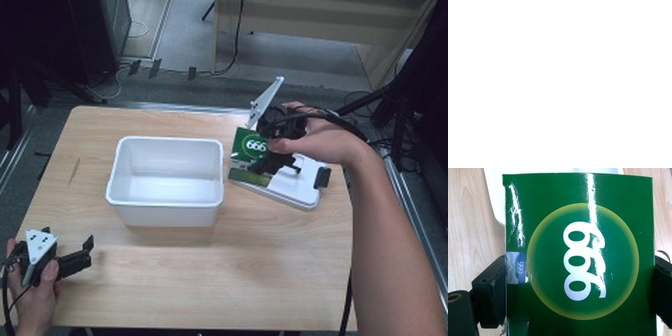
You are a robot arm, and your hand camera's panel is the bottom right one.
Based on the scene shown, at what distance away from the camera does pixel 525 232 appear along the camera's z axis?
0.077 metres

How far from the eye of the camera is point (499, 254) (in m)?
0.304

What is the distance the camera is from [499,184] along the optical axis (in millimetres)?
310

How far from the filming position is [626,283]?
77 millimetres

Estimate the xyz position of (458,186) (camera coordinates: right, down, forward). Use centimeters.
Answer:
(-20.2, -13.1, 30.8)

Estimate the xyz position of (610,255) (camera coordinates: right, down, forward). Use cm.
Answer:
(2.6, 0.2, 7.6)

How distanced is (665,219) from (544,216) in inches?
14.89

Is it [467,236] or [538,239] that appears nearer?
[538,239]

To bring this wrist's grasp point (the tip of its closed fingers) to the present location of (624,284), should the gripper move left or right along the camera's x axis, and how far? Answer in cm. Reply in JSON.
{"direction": "right", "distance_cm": 2.0}

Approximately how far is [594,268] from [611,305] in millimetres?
21

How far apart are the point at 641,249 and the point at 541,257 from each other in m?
0.052

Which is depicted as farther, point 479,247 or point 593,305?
point 479,247

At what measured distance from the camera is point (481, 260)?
0.300 m

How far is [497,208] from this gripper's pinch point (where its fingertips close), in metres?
0.252

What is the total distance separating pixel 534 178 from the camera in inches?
3.00

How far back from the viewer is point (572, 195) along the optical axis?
0.250 feet

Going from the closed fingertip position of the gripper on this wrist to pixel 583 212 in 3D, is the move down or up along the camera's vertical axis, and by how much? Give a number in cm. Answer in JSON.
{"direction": "up", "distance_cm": 2.6}

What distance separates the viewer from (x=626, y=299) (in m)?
0.077

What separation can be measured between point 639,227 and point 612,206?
18 millimetres

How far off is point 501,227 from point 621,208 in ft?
0.911

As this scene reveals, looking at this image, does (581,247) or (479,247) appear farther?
(479,247)

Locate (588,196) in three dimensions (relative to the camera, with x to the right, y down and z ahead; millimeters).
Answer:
(15, -28, 76)

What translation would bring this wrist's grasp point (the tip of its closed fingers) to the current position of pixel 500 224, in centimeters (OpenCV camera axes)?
(-13.3, -6.2, 19.8)

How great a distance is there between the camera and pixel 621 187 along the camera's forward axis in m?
0.076
